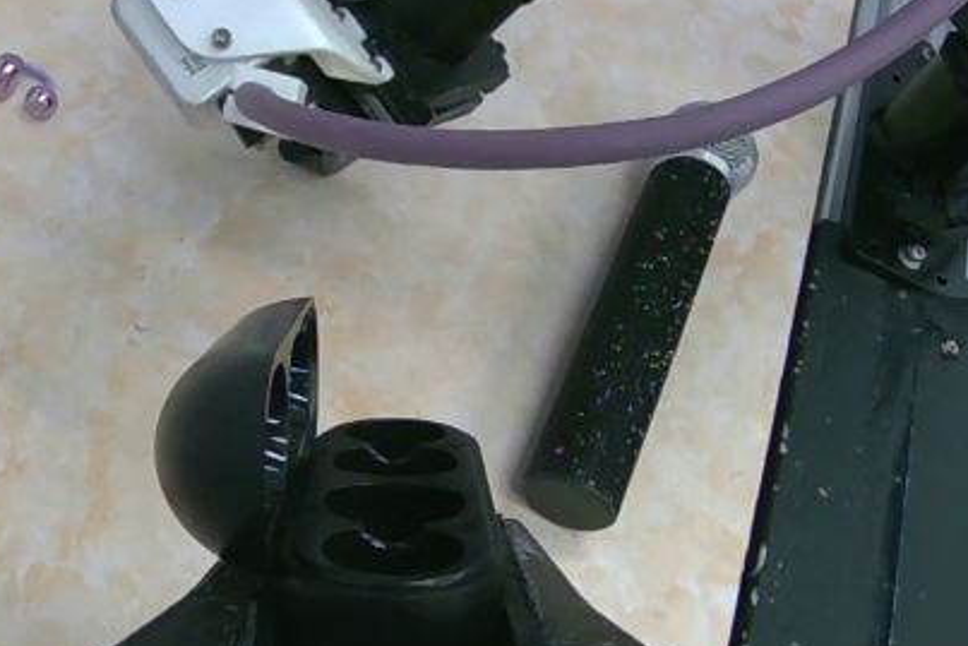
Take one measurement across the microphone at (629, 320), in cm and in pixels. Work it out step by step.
True size ≈ 3.7 cm
Endpoints: (595, 307), (677, 340)
Apparent size = √((677 − 595)² + (340 − 307)²) = 88 px
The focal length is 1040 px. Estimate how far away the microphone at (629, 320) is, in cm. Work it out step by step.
Distance from the camera = focal length × true size ÷ apparent size = 1040 × 3.7 ÷ 88 = 43.7 cm
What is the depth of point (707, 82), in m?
0.572
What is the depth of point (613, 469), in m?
0.397
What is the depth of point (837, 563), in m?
0.446
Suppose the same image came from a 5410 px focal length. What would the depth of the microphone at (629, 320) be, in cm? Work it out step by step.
Distance from the camera = focal length × true size ÷ apparent size = 5410 × 3.7 ÷ 88 = 227.5 cm
